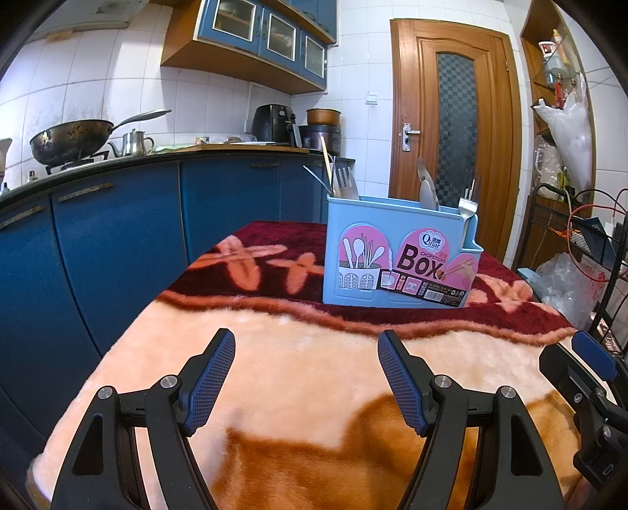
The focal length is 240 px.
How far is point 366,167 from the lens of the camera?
1.51 meters

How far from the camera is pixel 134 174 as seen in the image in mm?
458

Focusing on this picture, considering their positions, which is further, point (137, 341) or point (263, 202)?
point (263, 202)

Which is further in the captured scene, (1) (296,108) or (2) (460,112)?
(1) (296,108)

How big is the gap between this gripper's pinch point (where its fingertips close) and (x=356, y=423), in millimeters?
72

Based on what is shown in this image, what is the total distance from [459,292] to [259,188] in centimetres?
80.5

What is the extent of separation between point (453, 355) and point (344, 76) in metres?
1.82

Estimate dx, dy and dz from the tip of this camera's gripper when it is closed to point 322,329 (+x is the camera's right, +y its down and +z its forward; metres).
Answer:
(0.013, 0.021, 0.089)

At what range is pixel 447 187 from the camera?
1.24 meters

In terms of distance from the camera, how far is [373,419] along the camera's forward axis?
0.13 metres

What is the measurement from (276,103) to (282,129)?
55.2 centimetres

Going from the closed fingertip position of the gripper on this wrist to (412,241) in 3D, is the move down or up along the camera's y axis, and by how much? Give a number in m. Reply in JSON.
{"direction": "up", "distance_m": 0.062}

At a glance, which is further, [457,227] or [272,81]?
[272,81]

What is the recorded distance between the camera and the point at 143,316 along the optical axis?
0.22m

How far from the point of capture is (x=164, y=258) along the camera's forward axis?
612 mm

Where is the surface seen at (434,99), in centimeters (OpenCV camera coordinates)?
(75.2, -101.3, 103.8)

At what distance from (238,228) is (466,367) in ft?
2.69

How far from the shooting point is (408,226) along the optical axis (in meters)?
0.22

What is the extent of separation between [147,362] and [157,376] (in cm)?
2.1

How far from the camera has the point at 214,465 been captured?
3.83 inches

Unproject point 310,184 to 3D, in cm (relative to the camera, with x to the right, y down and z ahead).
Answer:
(0.7, -43.0, 118.6)

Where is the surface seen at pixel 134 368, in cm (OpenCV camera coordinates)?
(-14.6, 8.4, 15.2)

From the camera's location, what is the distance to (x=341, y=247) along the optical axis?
241 millimetres

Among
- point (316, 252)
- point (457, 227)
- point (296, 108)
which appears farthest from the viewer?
point (296, 108)

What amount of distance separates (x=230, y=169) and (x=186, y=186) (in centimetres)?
17.8

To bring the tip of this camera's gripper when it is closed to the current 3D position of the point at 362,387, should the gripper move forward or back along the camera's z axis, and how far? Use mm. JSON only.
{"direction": "forward", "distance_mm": 28}

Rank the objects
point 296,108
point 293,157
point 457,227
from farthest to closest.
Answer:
1. point 296,108
2. point 293,157
3. point 457,227
